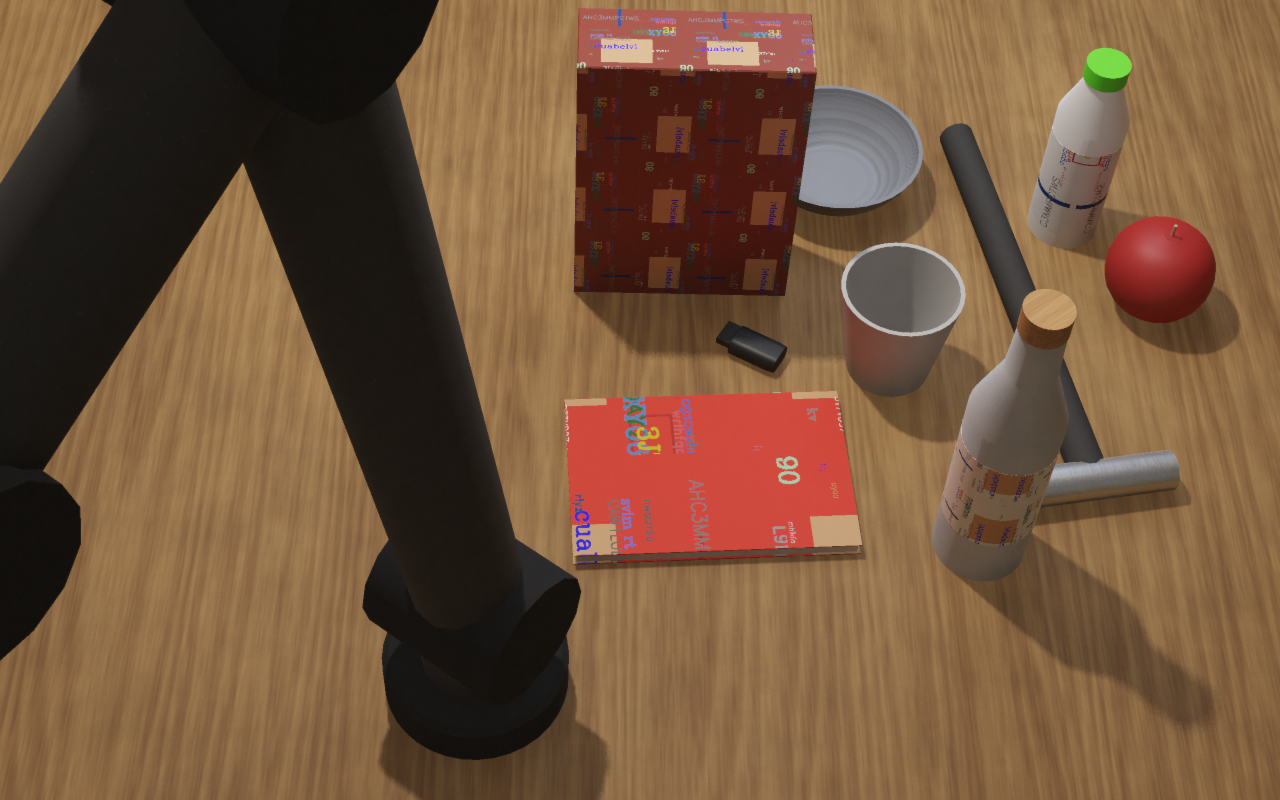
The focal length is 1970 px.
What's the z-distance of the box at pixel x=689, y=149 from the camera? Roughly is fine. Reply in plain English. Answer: From where the picture was taken, the box at pixel x=689, y=149 is about 4 ft away.
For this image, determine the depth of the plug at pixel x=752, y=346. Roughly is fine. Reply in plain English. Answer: Looking through the camera, the plug at pixel x=752, y=346 is about 4 ft away.
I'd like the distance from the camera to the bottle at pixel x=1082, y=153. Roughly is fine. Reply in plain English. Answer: From the viewpoint of this photo, the bottle at pixel x=1082, y=153 is 4 ft away.
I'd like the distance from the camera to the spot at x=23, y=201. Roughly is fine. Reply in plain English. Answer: In this image, the depth of the spot at x=23, y=201 is roughly 2 ft.
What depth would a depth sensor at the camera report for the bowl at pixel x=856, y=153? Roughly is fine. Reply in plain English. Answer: Measured from the camera, the bowl at pixel x=856, y=153 is 5 ft away.
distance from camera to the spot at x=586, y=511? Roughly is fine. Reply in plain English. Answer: Looking through the camera, the spot at x=586, y=511 is about 4 ft away.
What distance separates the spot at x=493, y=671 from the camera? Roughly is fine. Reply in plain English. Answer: The camera is separated from the spot at x=493, y=671 by 4 ft.
